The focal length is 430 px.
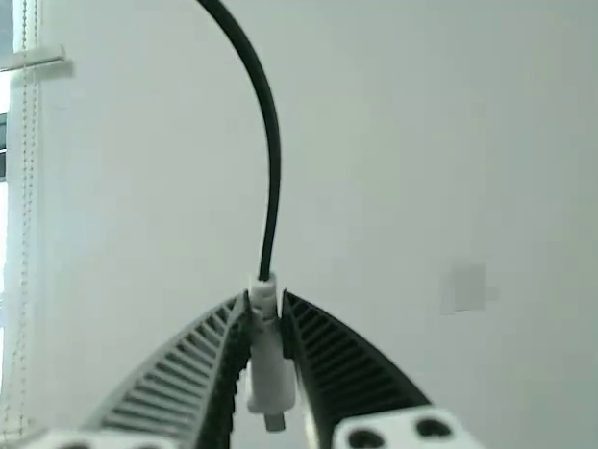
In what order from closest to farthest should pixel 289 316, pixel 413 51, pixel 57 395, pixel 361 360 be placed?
pixel 361 360 < pixel 289 316 < pixel 57 395 < pixel 413 51

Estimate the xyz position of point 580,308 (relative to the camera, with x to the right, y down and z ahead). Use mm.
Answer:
(352, 105, 544)

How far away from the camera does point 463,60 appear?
605 millimetres

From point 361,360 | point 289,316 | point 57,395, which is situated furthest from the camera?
point 57,395

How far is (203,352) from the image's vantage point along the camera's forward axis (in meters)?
0.097

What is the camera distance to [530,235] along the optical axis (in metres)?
0.566

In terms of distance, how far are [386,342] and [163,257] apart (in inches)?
12.08

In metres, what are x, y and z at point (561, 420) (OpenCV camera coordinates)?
(0.314, 0.234, 0.516)

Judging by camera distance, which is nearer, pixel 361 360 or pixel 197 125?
pixel 361 360

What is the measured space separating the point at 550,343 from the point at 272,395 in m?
0.525

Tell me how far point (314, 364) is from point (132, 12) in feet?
2.238

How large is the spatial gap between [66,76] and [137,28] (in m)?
0.121

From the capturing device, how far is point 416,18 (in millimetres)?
620

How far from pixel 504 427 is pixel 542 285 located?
0.180 m

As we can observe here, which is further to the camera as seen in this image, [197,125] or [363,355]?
[197,125]

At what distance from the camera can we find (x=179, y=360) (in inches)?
3.72

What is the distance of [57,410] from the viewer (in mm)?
538

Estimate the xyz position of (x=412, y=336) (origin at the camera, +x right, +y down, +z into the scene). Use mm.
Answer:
(143, 140, 544)

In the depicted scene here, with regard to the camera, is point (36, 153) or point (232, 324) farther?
point (36, 153)

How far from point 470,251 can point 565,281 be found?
0.400ft

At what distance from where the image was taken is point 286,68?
2.025 ft

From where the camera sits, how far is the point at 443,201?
0.578 meters

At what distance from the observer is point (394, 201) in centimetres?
58.0
